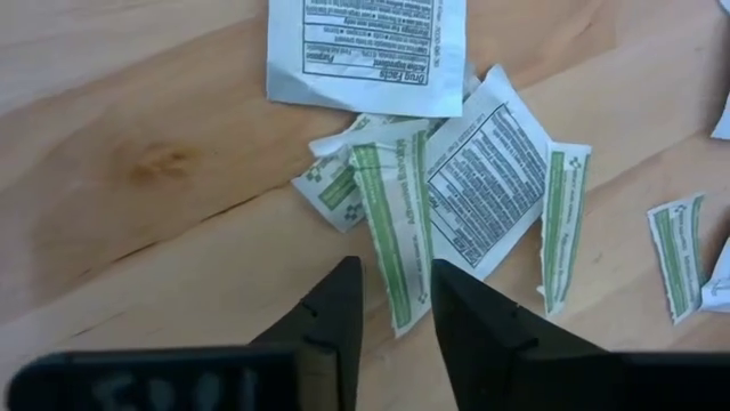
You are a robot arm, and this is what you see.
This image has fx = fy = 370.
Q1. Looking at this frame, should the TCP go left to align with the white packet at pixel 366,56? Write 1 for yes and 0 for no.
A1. 1

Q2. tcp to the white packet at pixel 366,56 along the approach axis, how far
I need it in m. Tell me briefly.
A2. Roughly 0.007 meters.

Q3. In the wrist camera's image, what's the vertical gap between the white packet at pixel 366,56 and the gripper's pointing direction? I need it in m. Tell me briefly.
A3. It's 0.060 meters up.

